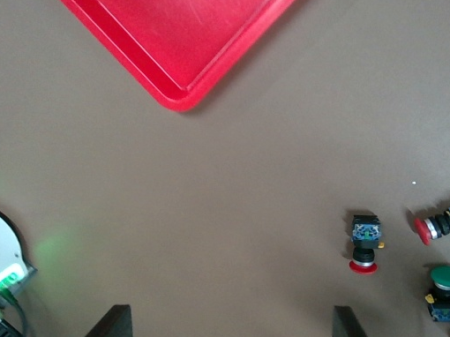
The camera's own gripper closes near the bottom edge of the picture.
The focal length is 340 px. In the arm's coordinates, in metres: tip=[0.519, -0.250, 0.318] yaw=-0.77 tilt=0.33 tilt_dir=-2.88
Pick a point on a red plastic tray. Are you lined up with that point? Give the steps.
Red plastic tray: at (177, 33)
Going straight down, the gripper lands at: (286, 156)
Gap right in the picture ≈ -0.137 m
Gap up in the picture ≈ 0.156 m
Picture right, in the arm's axes = (cos(yaw), sin(yaw)) = (cos(-0.77), sin(-0.77)) = (0.718, -0.696)
Picture up, in the arm's axes = (-sin(yaw), cos(yaw)) = (0.696, 0.718)
Move = gap right × picture right + gap up × picture up = -0.137 × (0.718, -0.696) + 0.156 × (0.696, 0.718) = (0.010, 0.207) m
New position = tip + move = (0.519, -0.250) + (0.010, 0.207) = (0.529, -0.043) m
Length of the move = √(0.010² + 0.207²) = 0.207 m
Lined up (within 0.02 m)? 0.207 ≥ 0.02, so no
